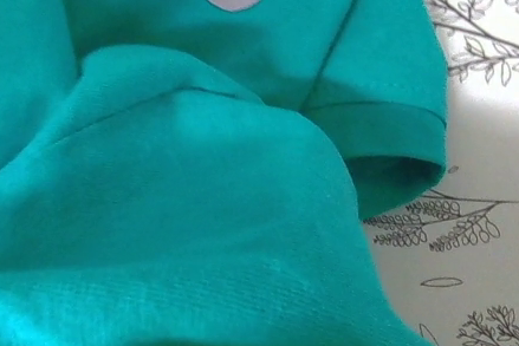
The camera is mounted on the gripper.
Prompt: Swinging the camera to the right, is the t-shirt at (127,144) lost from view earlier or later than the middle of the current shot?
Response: earlier

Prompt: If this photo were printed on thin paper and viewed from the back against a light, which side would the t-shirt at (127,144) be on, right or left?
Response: right

